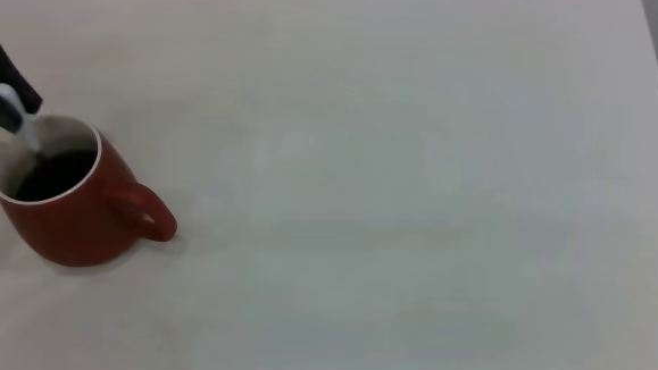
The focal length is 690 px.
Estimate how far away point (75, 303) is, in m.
0.54
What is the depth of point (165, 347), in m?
0.52
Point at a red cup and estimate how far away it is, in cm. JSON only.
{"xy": [86, 225], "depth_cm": 51.7}
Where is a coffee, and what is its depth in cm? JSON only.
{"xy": [57, 174], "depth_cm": 55.6}
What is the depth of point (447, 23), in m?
0.68
